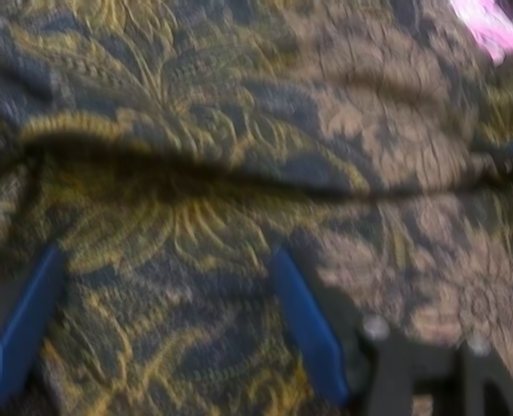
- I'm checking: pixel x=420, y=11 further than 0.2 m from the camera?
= yes
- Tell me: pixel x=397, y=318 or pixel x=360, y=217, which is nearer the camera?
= pixel x=397, y=318
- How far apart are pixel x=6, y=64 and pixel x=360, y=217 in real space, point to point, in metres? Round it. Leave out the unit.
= 0.15
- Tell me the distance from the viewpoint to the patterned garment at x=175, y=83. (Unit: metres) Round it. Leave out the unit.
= 0.14
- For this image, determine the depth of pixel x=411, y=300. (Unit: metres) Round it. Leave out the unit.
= 0.14
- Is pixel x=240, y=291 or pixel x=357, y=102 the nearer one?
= pixel x=240, y=291
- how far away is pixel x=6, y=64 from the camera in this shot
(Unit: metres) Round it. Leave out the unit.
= 0.10
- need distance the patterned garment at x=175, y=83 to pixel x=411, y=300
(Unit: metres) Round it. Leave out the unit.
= 0.13
